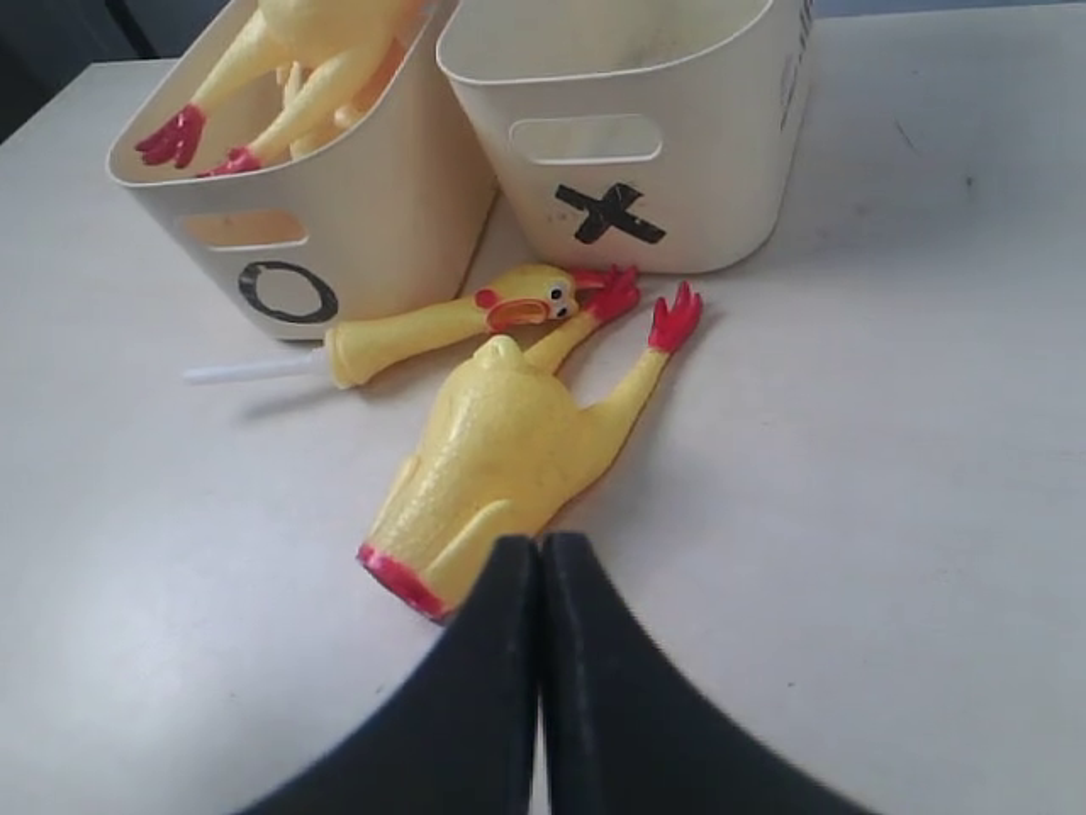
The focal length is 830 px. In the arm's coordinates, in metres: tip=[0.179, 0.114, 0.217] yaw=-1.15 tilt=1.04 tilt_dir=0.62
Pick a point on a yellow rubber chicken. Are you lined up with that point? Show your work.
Yellow rubber chicken: at (511, 449)
Spot straight below the gripper: below the image
Error right in the image ~ -0.069 m
Error up in the image ~ 0.148 m
Image right, in the arm's axes = (cos(yaw), sin(yaw)) = (cos(-1.15), sin(-1.15)) = (0.408, -0.913)
Image up, in the arm's axes = (-sin(yaw), cos(yaw)) = (0.913, 0.408)
Move = error right * image right + error up * image up = -0.069 * (0.408, -0.913) + 0.148 * (0.913, 0.408) = (0.107, 0.123) m
Goal = tip + move = (0.179, 0.114) + (0.107, 0.123) = (0.286, 0.237) m
Distance to move = sqrt(0.107**2 + 0.123**2) = 0.163 m
Lined up (within 0.02 m)? 0.163 >= 0.02, so no
